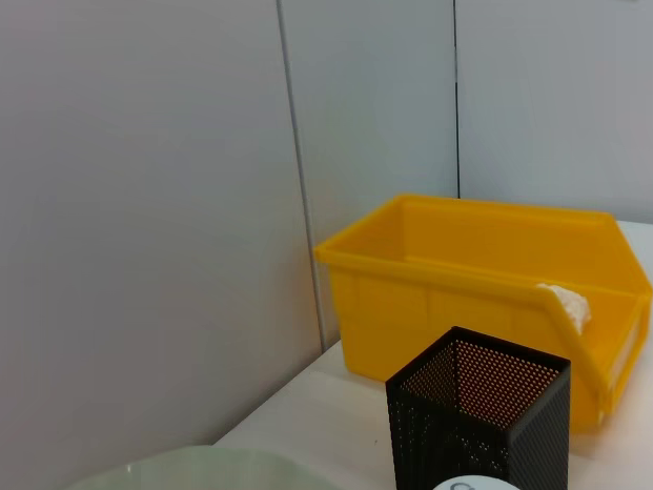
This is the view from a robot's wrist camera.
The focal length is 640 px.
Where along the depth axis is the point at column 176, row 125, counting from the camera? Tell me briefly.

Somewhere near 16.0 inches.

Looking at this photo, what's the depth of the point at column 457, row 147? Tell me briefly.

34.7 inches from the camera.

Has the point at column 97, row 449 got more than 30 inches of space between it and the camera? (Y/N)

N

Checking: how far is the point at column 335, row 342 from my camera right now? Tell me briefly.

About 23.8 inches from the camera.

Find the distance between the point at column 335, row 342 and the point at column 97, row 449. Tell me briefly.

I'd say 10.3 inches.

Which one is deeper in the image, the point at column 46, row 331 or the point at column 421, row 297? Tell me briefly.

It's the point at column 421, row 297.

